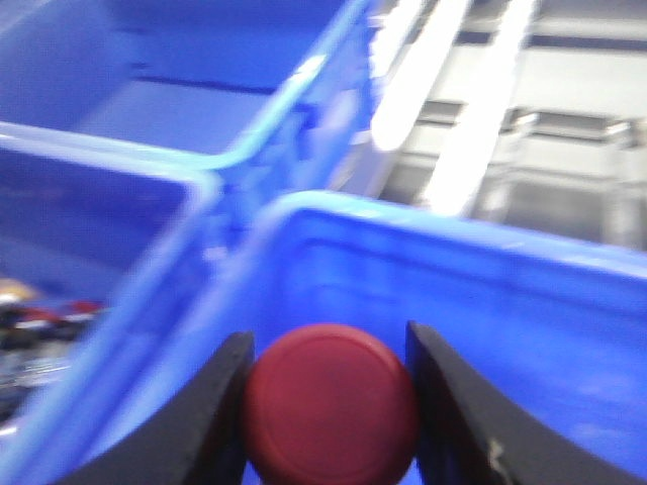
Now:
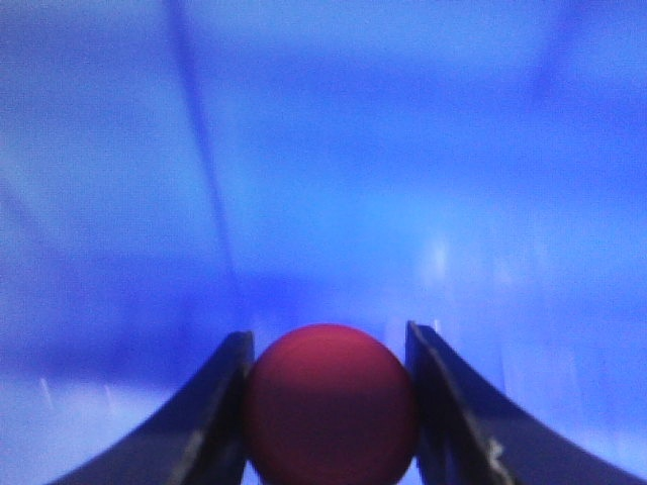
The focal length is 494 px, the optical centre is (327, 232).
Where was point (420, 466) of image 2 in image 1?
on the gripper
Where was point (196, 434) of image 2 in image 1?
on the gripper
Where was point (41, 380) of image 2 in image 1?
hidden
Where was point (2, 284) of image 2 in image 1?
hidden
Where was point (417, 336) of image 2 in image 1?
on the gripper
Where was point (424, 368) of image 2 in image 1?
on the gripper
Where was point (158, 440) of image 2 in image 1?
on the gripper
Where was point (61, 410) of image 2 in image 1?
hidden
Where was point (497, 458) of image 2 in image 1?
on the gripper
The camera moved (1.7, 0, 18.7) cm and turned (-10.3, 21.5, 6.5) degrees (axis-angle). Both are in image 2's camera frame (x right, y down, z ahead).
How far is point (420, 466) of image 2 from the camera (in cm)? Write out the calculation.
Match in image 1: it moves with the camera, so can't triangulate
Depth by eye ≈ 10.5 cm
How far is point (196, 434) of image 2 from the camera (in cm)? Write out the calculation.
Match in image 1: it moves with the camera, so can't triangulate
Depth by eye ≈ 7.4 cm
